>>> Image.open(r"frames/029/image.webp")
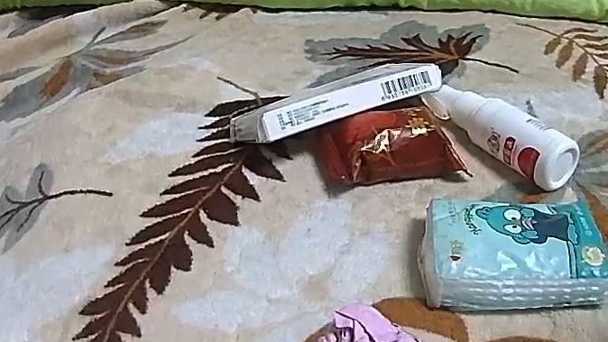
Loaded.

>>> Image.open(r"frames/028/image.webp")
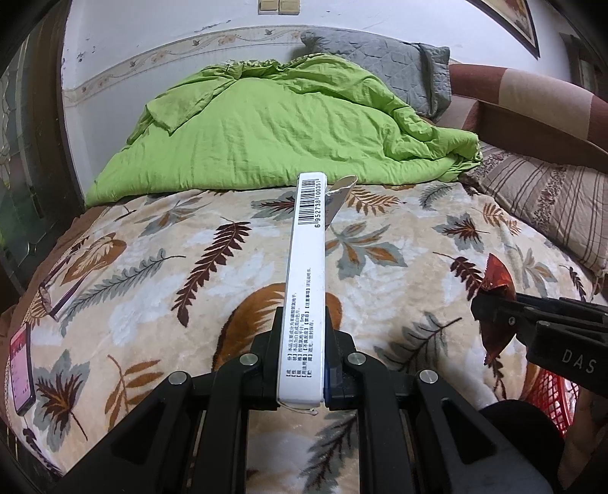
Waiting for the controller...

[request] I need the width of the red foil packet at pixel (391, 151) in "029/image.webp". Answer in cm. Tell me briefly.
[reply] Just about 3.7 centimetres.
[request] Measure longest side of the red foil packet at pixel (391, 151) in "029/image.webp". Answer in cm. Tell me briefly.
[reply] About 7.0 centimetres.
